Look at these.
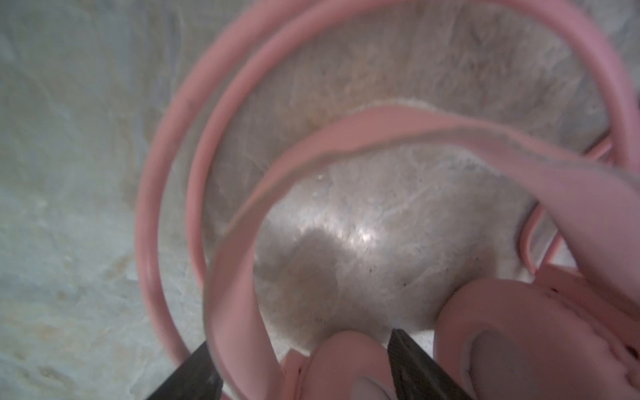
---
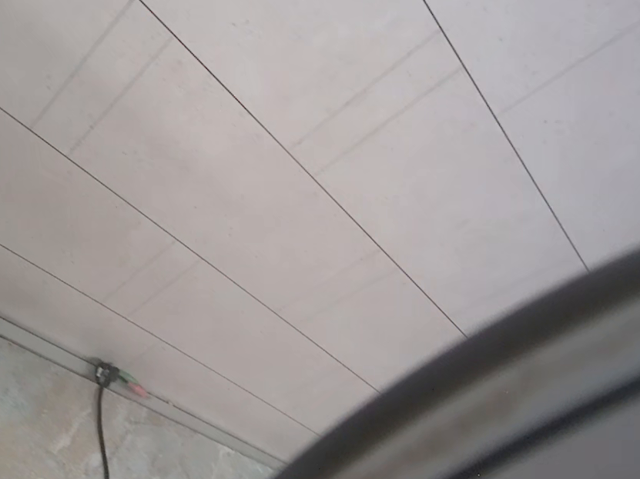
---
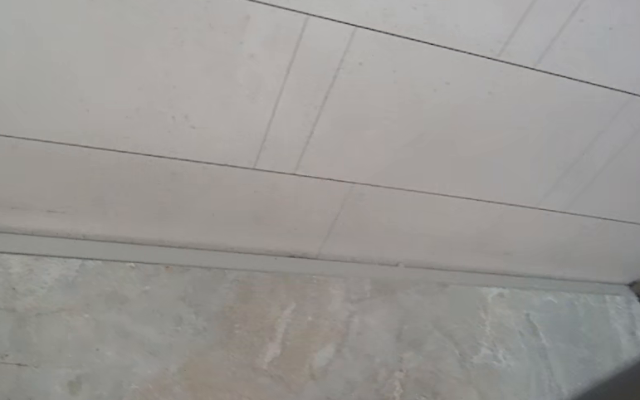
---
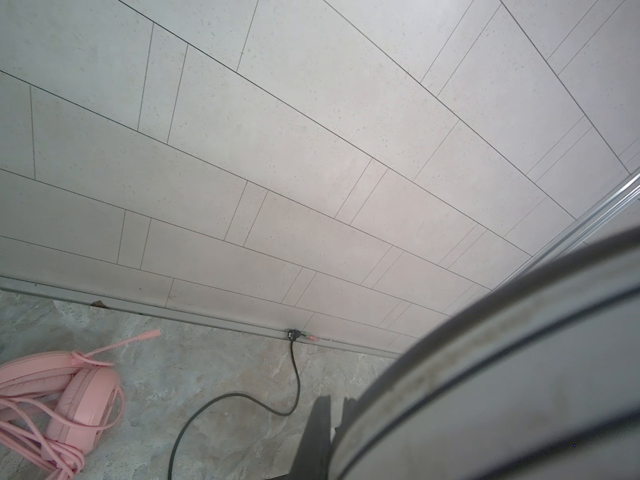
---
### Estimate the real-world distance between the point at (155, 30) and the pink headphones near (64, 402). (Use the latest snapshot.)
Straight line: 432 mm.

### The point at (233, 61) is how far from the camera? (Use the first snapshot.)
I'd say 73 mm.

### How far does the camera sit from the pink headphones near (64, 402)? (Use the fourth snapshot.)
The depth is 326 mm.

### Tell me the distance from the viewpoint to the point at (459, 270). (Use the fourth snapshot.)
Around 684 mm.

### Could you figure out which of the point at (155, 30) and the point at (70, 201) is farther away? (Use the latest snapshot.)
The point at (70, 201) is further away.

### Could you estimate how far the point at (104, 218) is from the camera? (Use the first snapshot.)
About 97 mm from the camera.

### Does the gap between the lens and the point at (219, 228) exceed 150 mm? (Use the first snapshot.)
No

